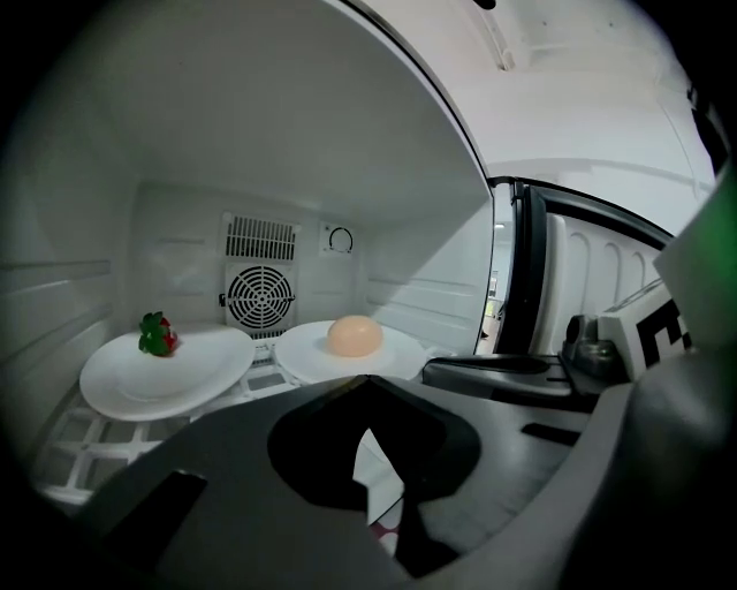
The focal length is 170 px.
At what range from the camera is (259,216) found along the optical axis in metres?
0.185

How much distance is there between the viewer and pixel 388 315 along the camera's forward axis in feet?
0.896

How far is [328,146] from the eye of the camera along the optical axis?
107mm

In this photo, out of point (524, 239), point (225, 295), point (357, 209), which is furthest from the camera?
point (357, 209)

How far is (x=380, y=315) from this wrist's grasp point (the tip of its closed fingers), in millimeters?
175

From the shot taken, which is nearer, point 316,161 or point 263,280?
point 316,161

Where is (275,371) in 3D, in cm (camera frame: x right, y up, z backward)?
(-7.6, -6.6, -12.5)

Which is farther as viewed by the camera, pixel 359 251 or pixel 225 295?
pixel 359 251

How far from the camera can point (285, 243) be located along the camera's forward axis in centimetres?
21.4

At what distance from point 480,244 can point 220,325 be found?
316 millimetres

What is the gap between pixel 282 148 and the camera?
4.04 inches

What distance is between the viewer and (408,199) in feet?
0.624

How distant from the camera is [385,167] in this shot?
0.436ft

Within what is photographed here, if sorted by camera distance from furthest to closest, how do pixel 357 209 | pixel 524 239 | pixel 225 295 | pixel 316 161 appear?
pixel 357 209 > pixel 225 295 > pixel 524 239 > pixel 316 161

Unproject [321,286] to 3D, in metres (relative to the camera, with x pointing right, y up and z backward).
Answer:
(-0.072, 0.008, -0.263)

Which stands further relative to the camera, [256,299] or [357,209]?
[357,209]

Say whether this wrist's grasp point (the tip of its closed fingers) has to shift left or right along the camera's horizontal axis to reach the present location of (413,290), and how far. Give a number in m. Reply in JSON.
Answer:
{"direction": "right", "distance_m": 0.056}

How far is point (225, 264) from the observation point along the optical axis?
167 millimetres

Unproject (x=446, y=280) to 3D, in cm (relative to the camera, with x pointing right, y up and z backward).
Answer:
(9.8, 1.4, -20.9)

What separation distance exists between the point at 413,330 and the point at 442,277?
0.085 metres

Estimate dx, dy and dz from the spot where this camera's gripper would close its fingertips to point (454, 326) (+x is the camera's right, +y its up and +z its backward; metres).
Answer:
(0.099, 0.010, -0.092)

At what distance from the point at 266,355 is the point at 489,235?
0.269 meters

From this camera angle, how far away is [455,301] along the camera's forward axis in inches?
7.92

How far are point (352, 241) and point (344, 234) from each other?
0.020 metres

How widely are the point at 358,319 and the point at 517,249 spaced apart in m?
0.187

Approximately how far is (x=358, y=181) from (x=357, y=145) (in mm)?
51
